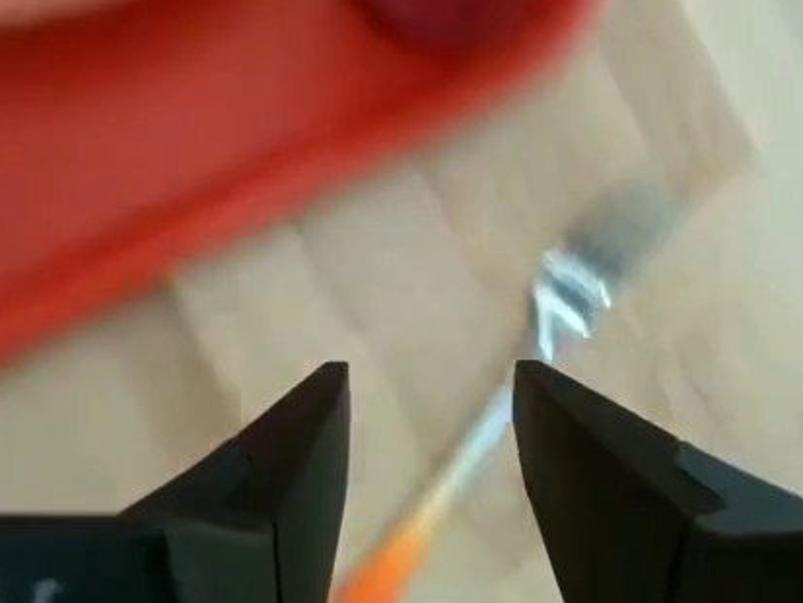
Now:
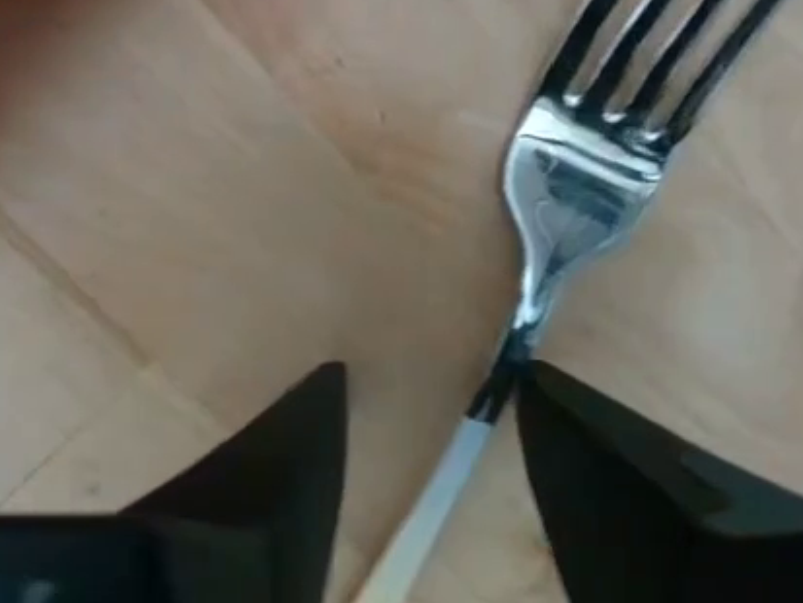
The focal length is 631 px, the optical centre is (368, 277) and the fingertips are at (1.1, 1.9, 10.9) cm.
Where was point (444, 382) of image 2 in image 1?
[483, 386]
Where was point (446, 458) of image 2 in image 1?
[464, 443]
